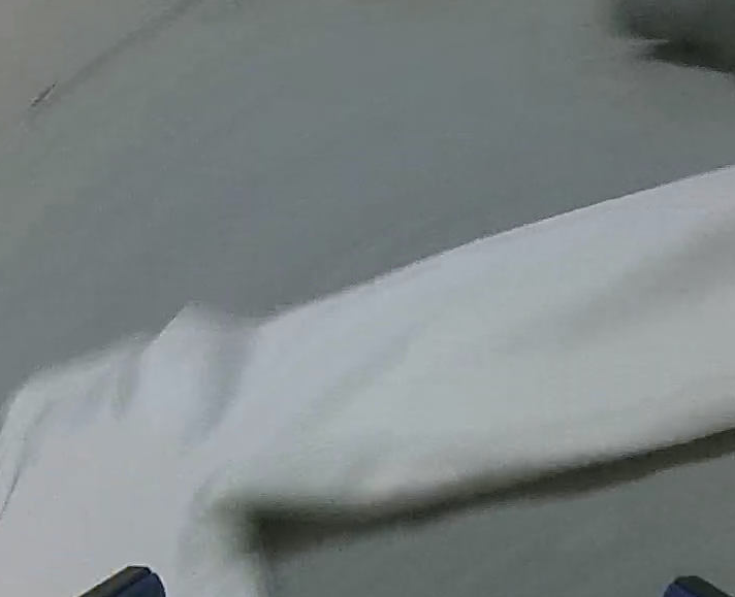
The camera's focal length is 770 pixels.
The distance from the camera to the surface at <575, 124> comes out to 30.3 cm.
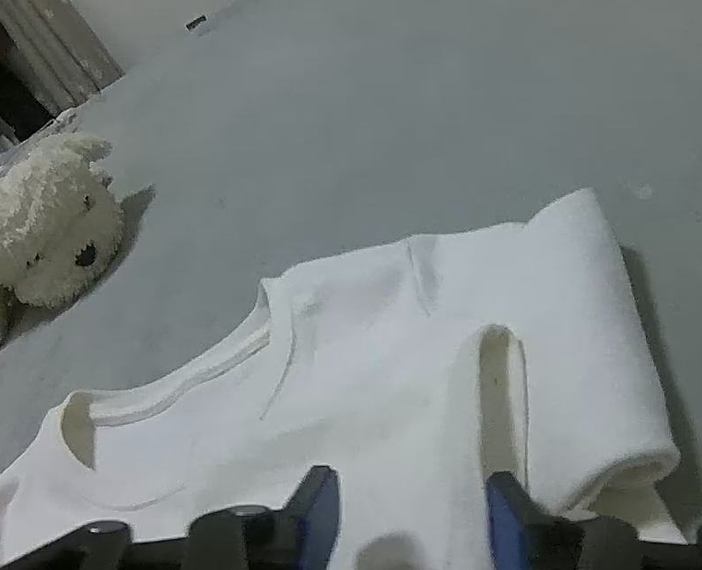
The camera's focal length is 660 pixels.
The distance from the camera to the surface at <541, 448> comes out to 16.2 cm.
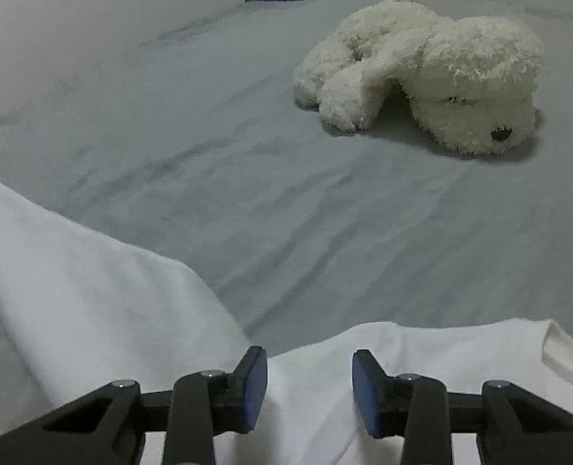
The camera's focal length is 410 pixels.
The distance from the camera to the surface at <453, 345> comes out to 17.4 cm.
